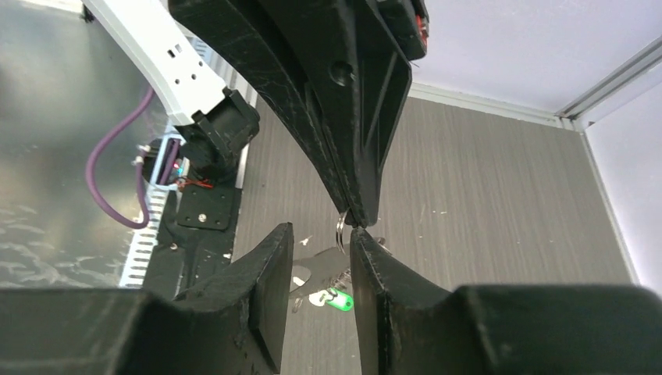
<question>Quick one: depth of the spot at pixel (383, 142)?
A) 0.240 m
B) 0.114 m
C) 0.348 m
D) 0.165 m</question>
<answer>D</answer>
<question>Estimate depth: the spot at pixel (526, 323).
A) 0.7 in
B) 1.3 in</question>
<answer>B</answer>
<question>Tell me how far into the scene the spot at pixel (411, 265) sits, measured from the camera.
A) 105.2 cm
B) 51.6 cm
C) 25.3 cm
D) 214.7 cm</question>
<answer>B</answer>
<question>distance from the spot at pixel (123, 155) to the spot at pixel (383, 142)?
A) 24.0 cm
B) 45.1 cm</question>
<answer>B</answer>
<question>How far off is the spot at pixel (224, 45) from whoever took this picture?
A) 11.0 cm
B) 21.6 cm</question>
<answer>A</answer>
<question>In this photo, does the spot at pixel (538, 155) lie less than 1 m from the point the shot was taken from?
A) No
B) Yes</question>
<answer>B</answer>
